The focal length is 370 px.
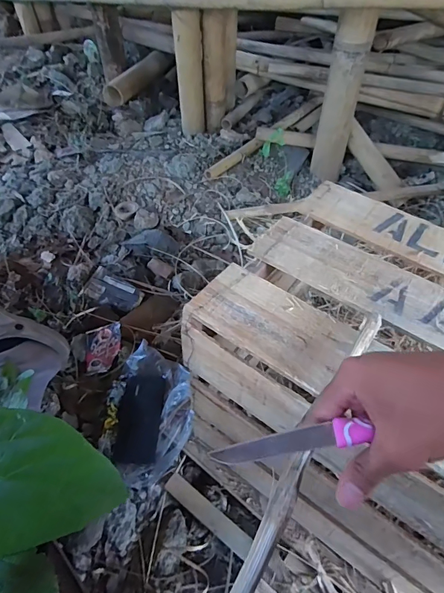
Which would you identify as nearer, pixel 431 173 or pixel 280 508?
pixel 280 508

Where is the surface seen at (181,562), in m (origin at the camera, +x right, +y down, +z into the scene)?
(-0.064, 0.417, 0.588)

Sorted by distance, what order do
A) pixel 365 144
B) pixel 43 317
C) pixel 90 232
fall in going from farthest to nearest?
pixel 365 144 → pixel 90 232 → pixel 43 317

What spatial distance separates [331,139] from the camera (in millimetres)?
1102

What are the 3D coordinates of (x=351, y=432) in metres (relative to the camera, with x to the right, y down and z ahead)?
(0.091, 0.095, 0.262)

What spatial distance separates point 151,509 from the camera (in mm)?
639

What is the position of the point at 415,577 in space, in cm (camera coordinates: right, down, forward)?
(22.8, 33.0, 44.1)

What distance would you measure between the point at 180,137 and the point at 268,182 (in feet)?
1.234

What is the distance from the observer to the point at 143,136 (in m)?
1.320

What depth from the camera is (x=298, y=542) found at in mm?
586

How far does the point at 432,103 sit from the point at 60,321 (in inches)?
48.95

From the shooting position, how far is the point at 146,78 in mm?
1483

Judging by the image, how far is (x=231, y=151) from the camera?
1263mm

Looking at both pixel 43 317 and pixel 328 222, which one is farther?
pixel 43 317

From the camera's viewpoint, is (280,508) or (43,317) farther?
(43,317)

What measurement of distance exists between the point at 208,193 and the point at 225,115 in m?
0.367

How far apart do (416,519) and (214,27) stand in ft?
4.176

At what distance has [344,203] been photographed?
55.0 centimetres

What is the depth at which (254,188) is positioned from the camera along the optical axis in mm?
1188

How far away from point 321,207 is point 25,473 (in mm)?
482

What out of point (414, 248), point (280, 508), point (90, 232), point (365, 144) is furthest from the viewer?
point (365, 144)

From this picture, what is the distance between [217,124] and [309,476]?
3.962ft

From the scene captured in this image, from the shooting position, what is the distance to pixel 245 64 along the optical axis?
1.332 metres
